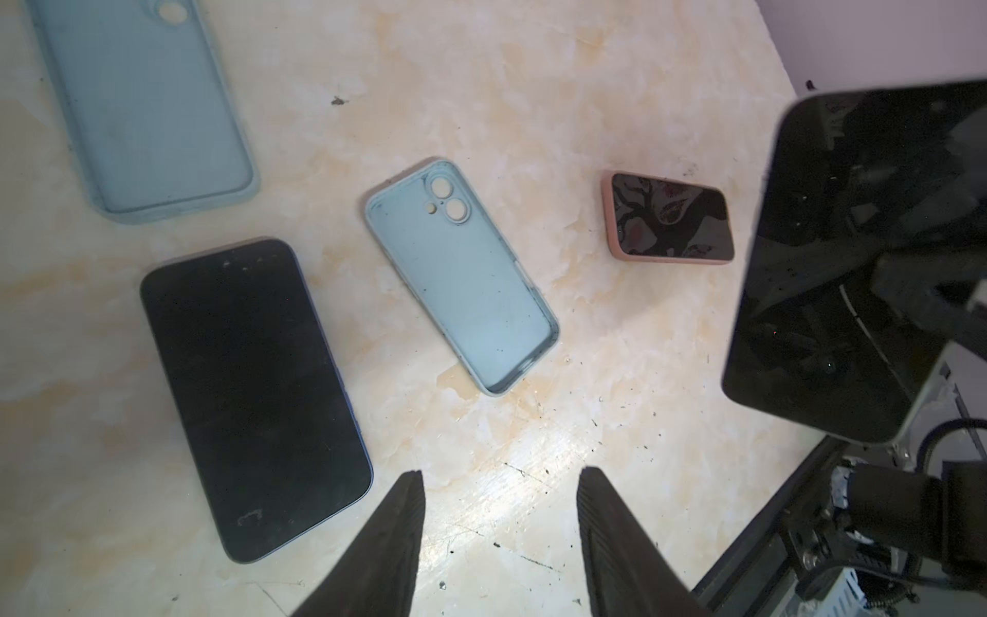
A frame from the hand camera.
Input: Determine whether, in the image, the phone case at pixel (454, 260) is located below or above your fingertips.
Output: The phone case at pixel (454, 260) appears above the fingertips in the image.
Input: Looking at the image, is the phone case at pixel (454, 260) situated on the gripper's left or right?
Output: Left, that's it.
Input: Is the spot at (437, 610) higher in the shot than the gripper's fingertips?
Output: No.
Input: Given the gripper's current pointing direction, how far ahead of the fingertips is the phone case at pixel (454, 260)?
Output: I'd say 16.6 cm.
